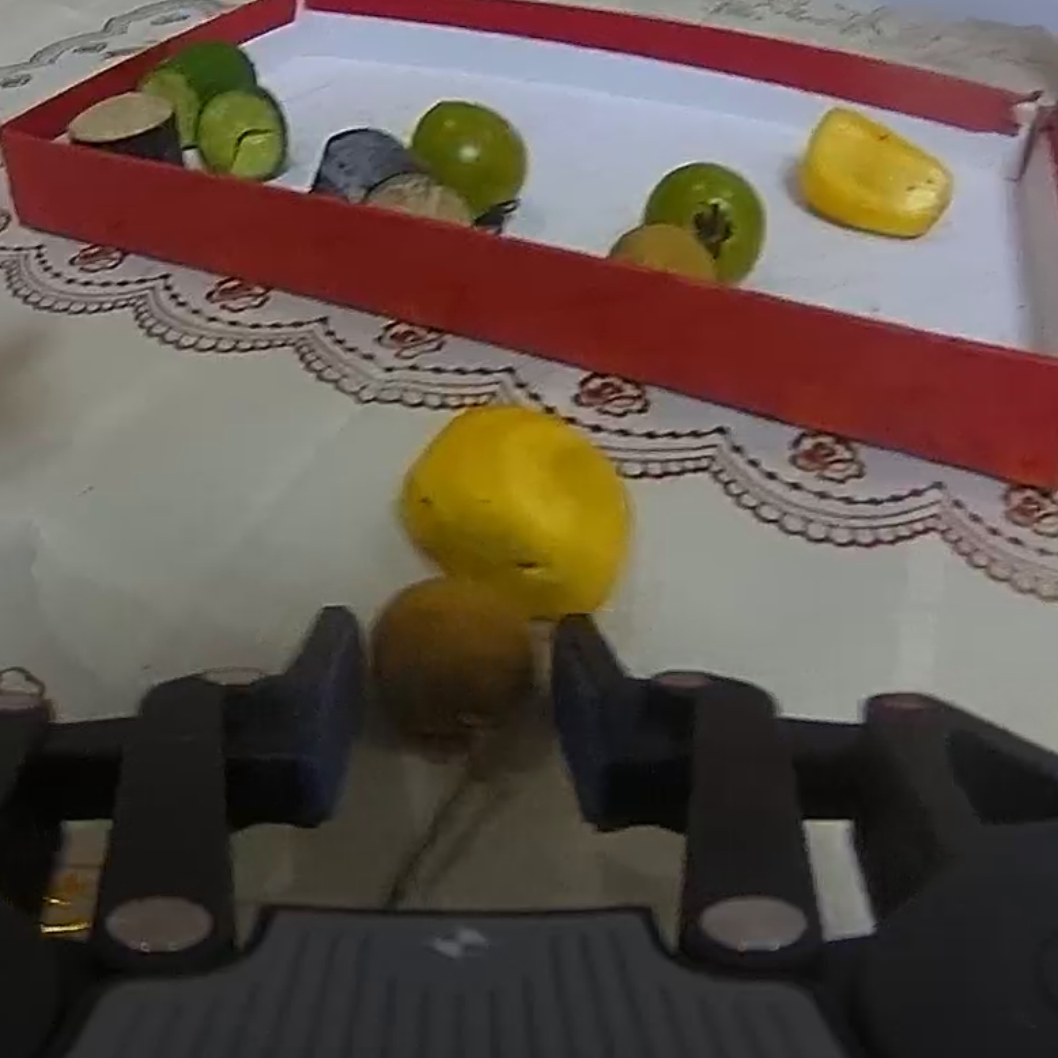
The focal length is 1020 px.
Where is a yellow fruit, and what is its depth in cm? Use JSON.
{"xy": [513, 512], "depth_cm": 17.5}
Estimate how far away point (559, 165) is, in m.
0.335
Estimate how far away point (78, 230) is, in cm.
29.2
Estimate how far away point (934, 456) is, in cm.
21.4
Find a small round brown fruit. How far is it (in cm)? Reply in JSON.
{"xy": [456, 661], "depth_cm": 13.8}
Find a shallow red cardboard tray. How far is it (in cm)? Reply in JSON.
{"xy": [555, 308], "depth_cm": 23.3}
